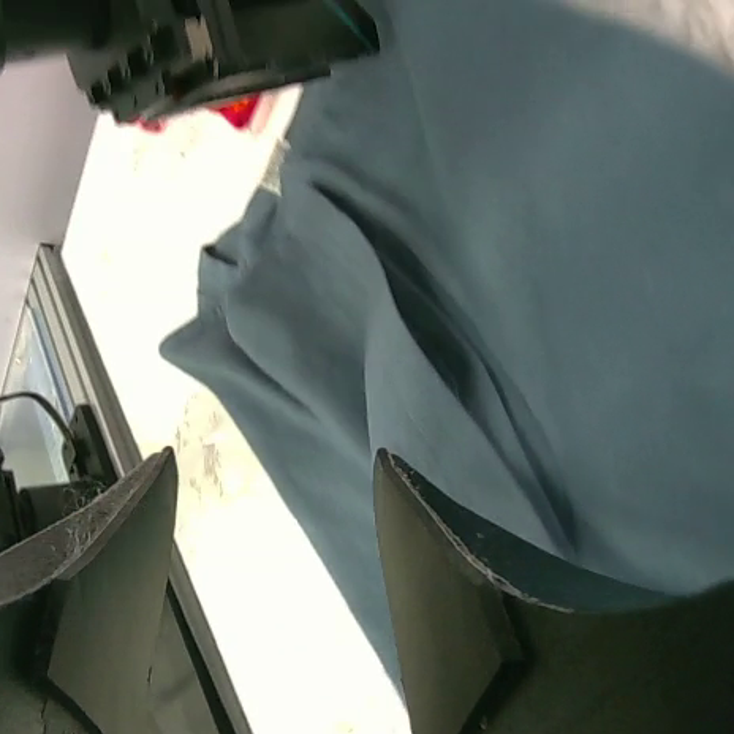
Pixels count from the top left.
[request] How far is it from the fingertips to the cloth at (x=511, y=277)?
1: 75 millimetres 2: 122 millimetres
[reply] 2
